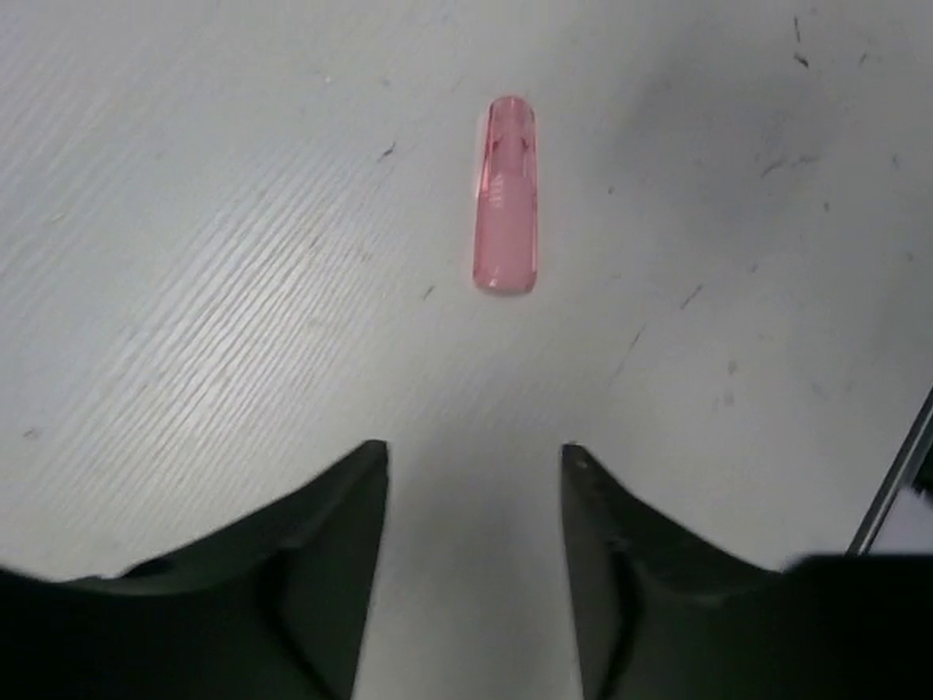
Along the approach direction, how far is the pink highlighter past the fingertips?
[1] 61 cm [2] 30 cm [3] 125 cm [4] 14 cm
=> 4
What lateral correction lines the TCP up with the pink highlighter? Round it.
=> Right by 1 cm.
